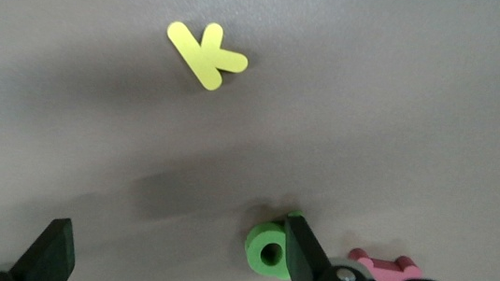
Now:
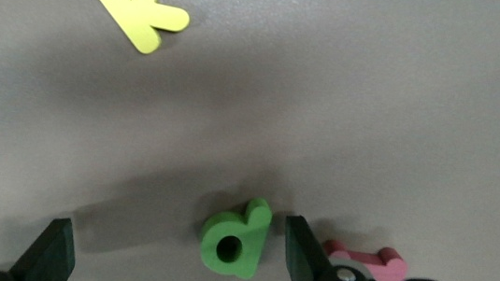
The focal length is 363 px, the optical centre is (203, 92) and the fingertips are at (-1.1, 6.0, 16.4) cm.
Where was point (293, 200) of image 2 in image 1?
[326, 214]
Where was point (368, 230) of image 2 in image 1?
[388, 241]
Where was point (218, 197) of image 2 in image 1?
[262, 210]
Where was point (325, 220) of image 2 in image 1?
[351, 232]
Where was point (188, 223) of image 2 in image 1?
[236, 231]
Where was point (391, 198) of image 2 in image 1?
[407, 214]
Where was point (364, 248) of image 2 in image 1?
[385, 256]
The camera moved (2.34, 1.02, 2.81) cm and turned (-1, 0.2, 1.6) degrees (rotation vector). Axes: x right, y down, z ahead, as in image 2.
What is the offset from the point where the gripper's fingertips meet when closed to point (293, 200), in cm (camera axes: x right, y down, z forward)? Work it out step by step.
Match in image 1: (326, 214)
Lens distortion: small
Corrected for the turn = (326, 214) rotated by (1, -0.2, -1.6) degrees = (327, 203)
Parallax in x = 327 - 293 = 34 px
Pixels from centre = 327 - 203 = 124 px
Depth = (focal length * move right - pixels from centre * move ahead) / parallax = (363 * 2.34 - 124 * 2.81) / 34 = (849.42 - 348.44) / 34 = 500.98 / 34 = 14.7 cm
Right of the camera = (x - centre x) * depth / focal length = (293 - 203) * 14.7 / 363 = 3.6 cm
Down from the camera = (y - centre y) * depth / focal length = (200 - 92) * 14.7 / 363 = 4.4 cm
Offset = (right, down, depth) - fingertips = (3.6, 4.4, 14.7) - (-1.1, 6.0, 16.4) = (4.7, -1.6, -1.7) cm
Between the fingers? maybe
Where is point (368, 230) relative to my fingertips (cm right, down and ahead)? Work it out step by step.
Match in image 1: (388, 241)
Lens distortion: small
Corrected for the turn = (388, 241) rotated by (1, -0.2, -1.6) degrees = (389, 228)
Parallax in x = 389 - 368 = 21 px
Pixels from centre = 389 - 203 = 186 px
Depth = (focal length * move right - pixels from centre * move ahead) / parallax = (363 * 2.34 - 186 * 2.81) / 21 = (849.42 - 522.66) / 21 = 326.76 / 21 = 15.6 cm
Right of the camera = (x - centre x) * depth / focal length = (368 - 203) * 15.6 / 363 = 7.1 cm
Down from the camera = (y - centre y) * depth / focal length = (230 - 92) * 15.6 / 363 = 5.9 cm
Offset = (right, down, depth) - fingertips = (7.1, 5.9, 15.6) - (-1.1, 6.0, 16.4) = (8.2, -0.1, -0.8) cm
Between the fingers? no
